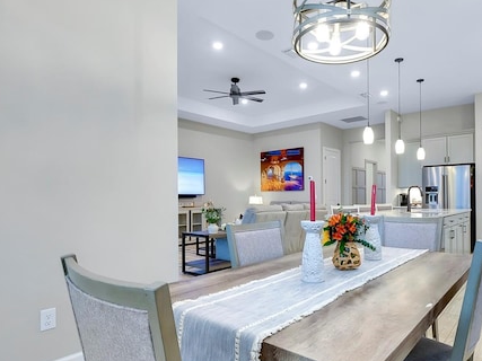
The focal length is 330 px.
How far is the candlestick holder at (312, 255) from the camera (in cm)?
133.9
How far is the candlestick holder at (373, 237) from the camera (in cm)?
172.7
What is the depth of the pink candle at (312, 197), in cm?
135.5
